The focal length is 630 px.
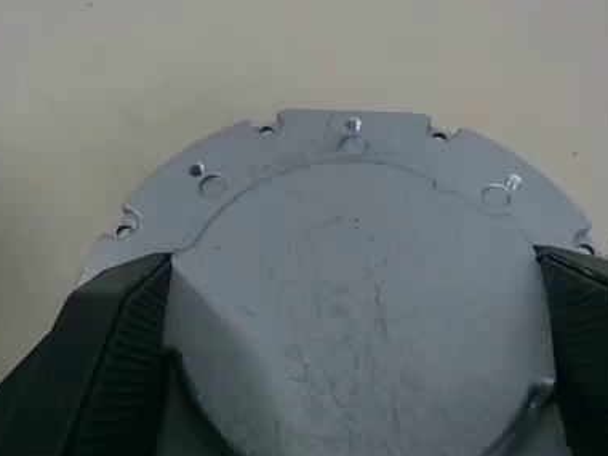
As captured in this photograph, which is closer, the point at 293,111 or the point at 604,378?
the point at 604,378

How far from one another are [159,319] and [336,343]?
0.083 feet

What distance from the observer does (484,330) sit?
9.1cm

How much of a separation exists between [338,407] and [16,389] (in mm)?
42

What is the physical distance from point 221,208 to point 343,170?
2.1cm

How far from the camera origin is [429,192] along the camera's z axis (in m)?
0.103

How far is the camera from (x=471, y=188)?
0.346 feet

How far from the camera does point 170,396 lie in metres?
0.089

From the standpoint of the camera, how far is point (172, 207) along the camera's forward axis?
4.09 inches

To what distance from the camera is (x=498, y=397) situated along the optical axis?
0.088 meters

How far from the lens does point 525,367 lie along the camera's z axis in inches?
3.52

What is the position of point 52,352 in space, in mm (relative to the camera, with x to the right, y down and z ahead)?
(-27, 13, 66)

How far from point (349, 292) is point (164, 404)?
0.031 metres

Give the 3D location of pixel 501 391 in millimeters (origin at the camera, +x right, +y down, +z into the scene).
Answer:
(27, 22, 88)

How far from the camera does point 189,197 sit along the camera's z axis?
4.12 inches

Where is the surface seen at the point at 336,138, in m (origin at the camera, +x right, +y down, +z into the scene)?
(0.006, -0.016, 0.111)

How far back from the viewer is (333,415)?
0.087 m

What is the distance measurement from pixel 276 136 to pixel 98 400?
60 millimetres
